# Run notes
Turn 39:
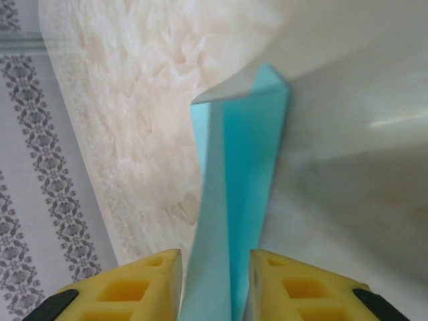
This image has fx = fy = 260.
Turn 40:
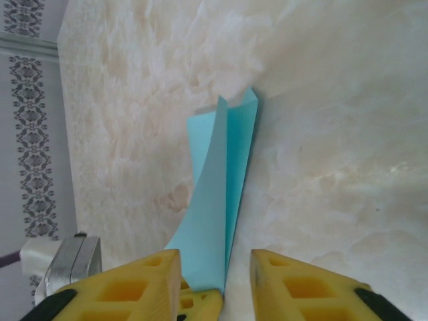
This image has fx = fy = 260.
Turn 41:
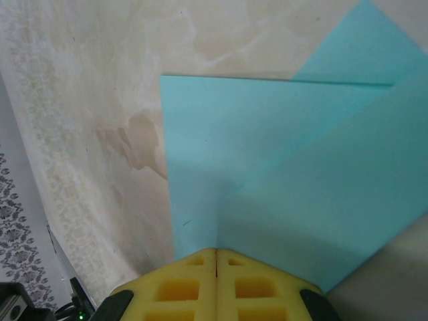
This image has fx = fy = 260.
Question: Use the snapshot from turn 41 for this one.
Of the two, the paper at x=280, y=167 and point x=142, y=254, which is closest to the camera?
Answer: the paper at x=280, y=167

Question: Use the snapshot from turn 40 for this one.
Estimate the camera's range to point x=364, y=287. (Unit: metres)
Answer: 0.065 metres

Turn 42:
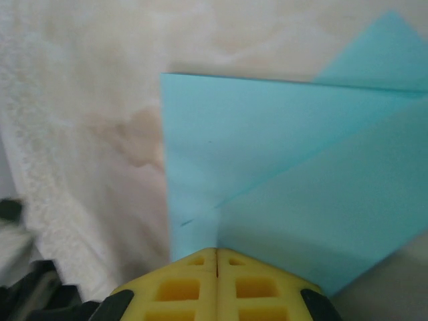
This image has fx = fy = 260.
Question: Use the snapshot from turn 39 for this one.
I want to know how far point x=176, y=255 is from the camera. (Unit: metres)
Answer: 0.083 metres

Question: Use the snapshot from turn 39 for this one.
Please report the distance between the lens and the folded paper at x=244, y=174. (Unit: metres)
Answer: 0.128 metres

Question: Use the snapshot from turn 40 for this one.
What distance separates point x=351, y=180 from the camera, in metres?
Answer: 0.129 metres

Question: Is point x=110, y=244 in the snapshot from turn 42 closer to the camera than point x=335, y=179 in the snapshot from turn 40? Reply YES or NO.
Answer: NO

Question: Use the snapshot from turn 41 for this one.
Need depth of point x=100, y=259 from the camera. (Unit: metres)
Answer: 0.262 metres

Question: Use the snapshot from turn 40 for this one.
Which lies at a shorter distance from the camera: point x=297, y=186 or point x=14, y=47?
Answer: point x=297, y=186

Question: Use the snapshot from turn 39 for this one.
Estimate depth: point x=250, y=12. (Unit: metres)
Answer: 0.104 metres

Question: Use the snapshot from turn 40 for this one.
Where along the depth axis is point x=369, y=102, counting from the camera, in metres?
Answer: 0.119 metres

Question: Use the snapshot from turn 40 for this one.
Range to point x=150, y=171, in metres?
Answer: 0.301 metres

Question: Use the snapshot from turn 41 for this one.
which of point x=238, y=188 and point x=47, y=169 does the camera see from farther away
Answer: point x=47, y=169

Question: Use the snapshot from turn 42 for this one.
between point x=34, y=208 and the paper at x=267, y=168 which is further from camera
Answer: point x=34, y=208

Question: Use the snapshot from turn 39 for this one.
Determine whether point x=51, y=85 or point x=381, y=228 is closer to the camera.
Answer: point x=381, y=228

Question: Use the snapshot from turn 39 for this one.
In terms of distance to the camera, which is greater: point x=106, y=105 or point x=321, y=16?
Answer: point x=106, y=105

